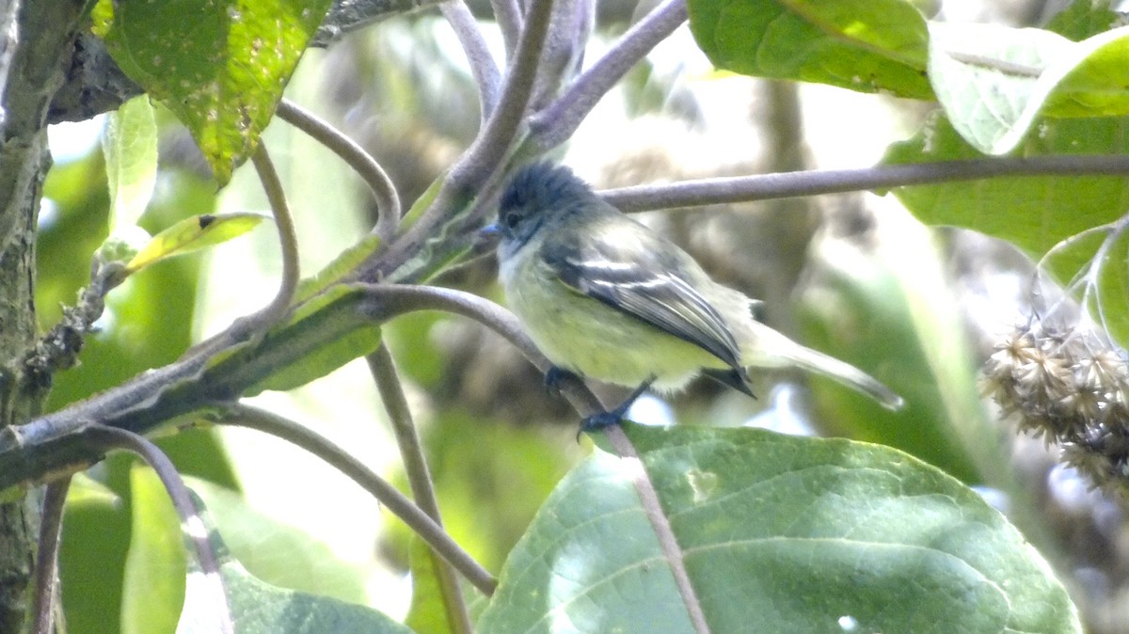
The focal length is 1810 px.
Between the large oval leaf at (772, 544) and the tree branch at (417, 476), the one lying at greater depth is the tree branch.
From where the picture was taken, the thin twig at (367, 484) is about 45.5 centimeters away.
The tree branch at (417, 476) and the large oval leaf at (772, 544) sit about 11.7 centimeters from each other.
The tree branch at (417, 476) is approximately 0.6 centimeters in width.
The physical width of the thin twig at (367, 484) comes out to 0.4 centimeters.
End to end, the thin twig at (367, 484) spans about 8.1 centimeters.
